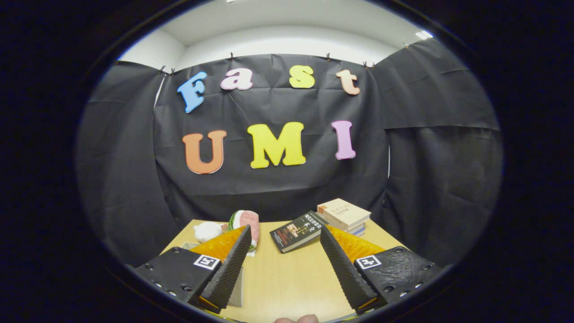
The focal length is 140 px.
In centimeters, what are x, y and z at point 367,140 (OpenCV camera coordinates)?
(59.1, -20.9, 100.4)

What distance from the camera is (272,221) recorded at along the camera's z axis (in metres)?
0.93

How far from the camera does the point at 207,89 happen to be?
784 mm

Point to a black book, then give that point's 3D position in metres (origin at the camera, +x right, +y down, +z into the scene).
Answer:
(296, 231), at (0.024, 0.362, 0.611)

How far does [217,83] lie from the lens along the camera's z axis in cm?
79.1

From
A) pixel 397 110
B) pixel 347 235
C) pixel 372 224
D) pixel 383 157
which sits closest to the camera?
pixel 347 235

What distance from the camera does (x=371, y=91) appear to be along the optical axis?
972mm

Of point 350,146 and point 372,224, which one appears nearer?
point 372,224

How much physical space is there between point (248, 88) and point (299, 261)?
1.17 m

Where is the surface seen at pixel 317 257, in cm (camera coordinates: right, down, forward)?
(11.2, 45.4, 47.8)

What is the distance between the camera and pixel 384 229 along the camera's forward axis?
3.097ft

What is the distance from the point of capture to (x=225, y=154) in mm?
861

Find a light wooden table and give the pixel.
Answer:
(287, 277)

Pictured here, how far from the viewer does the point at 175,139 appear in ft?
2.55

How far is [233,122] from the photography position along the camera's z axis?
2.799ft

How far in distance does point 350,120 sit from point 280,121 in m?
0.51

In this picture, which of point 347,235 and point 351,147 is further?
point 351,147

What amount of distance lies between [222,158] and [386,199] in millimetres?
1337

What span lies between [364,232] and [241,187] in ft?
2.57
